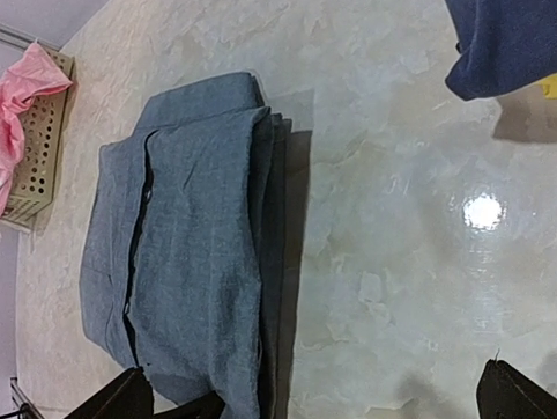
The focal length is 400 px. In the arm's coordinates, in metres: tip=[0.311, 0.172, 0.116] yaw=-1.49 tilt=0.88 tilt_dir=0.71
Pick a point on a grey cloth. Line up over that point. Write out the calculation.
Grey cloth: at (183, 266)
Going straight down, the gripper lands at: (444, 337)
Gap right in the picture ≈ -0.151 m
Gap up in the picture ≈ 0.042 m
Picture right, in the arm's axes = (cos(yaw), sin(yaw)) = (cos(-1.49), sin(-1.49)) = (0.081, -0.997)
Picture up, in the arm's axes = (-sin(yaw), cos(yaw)) = (0.997, 0.081)
Move = gap right × picture right + gap up × picture up = -0.151 × (0.081, -0.997) + 0.042 × (0.997, 0.081) = (0.030, 0.154) m
Target = tip + move = (0.311, 0.172) + (0.030, 0.154) = (0.341, 0.326) m
Length of the move = √(0.030² + 0.154²) = 0.157 m
Lined up before the move (within 0.02 m)? 0.157 ≥ 0.02, so no
